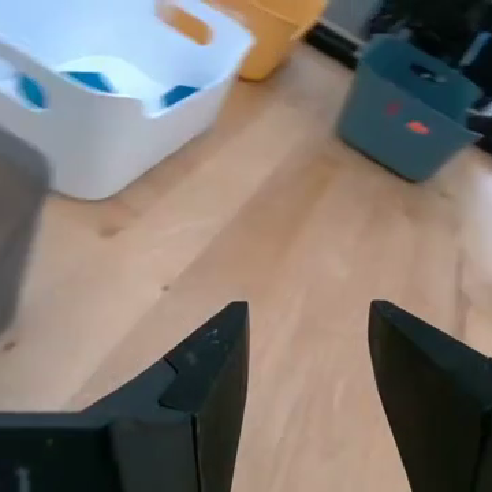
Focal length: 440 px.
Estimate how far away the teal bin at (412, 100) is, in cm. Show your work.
Real size: about 12.7 cm
Opposite edges: (354, 78), (465, 145)
Apparent size = sqrt((465 - 354)^2 + (145 - 78)^2) = 130 px
Depth = focal length * real size / apparent size = 440 * 12.7 / 130 = 43.0 cm
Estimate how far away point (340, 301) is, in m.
0.306
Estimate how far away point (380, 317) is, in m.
0.096
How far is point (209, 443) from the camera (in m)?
0.066
